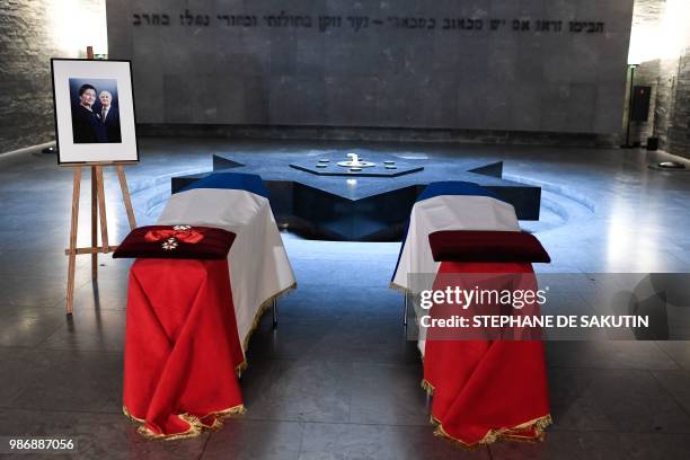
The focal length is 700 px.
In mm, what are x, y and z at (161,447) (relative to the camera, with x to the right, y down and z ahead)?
(-702, 831, 2666)

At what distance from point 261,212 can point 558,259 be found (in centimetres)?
267

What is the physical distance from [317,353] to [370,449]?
93 cm

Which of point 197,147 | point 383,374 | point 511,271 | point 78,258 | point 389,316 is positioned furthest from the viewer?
point 197,147

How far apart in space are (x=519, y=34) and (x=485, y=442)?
10.8 metres

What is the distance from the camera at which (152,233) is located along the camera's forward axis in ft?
9.76

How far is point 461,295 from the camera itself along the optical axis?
2812 mm

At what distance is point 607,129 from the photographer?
12609 mm

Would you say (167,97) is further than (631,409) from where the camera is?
Yes

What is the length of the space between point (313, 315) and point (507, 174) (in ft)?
20.0

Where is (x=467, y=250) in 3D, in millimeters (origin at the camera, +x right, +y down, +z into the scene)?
(491, 84, 2793)

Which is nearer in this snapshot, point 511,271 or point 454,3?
point 511,271

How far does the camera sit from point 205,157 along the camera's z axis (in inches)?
412

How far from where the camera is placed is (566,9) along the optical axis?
12.2 meters

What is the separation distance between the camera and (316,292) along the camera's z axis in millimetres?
4484

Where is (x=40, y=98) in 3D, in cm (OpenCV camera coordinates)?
(-506, -218, 1156)

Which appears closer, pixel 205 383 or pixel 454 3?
pixel 205 383

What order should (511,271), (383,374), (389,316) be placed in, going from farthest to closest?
(389,316), (383,374), (511,271)

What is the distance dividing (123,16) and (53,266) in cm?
890

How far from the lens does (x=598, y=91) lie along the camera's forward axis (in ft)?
40.8

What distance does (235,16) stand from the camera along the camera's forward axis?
487 inches

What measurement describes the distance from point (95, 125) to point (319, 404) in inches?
87.7

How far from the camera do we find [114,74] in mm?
4066
